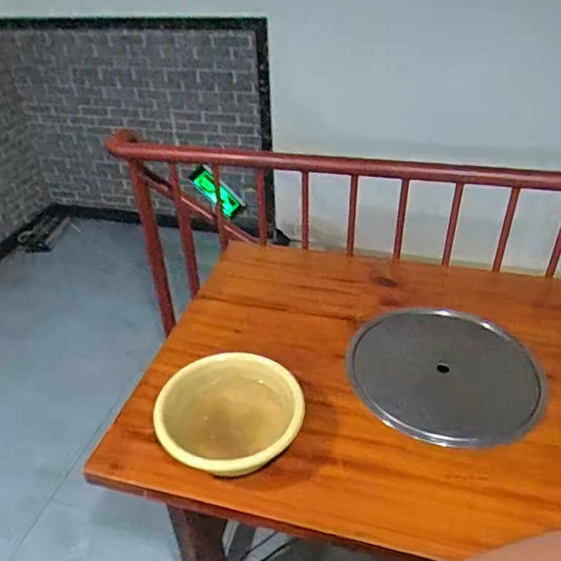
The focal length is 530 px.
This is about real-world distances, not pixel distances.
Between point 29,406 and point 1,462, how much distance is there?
0.273m

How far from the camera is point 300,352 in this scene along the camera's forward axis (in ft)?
3.930

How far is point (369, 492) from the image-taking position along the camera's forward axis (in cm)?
90.6

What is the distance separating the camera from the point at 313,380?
112.6 centimetres

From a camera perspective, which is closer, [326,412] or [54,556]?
[326,412]

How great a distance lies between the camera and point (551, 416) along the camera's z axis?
106.4 cm

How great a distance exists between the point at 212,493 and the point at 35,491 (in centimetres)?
135.1

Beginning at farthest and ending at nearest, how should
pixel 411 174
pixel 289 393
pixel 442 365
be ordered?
pixel 411 174, pixel 442 365, pixel 289 393

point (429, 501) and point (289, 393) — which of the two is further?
point (289, 393)

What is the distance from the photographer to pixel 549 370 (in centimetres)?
116.5

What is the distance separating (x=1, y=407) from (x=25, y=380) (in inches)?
6.04

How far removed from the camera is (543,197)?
5.621 ft

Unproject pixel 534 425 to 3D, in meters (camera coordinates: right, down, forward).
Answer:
(0.496, 0.283, 1.049)

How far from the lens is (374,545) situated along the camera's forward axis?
83.1 centimetres

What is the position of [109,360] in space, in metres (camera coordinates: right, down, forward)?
(-0.791, 0.370, 2.443)

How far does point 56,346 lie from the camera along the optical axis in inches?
102.72

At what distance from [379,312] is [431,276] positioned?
0.857 feet

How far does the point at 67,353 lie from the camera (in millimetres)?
2533

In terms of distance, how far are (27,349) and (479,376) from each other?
225.6 centimetres

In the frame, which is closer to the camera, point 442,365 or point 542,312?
point 442,365

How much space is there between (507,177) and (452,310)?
54.9cm

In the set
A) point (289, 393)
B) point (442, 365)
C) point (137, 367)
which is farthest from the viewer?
point (137, 367)

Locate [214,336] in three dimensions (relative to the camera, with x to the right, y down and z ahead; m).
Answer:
(-0.160, 0.136, 1.278)
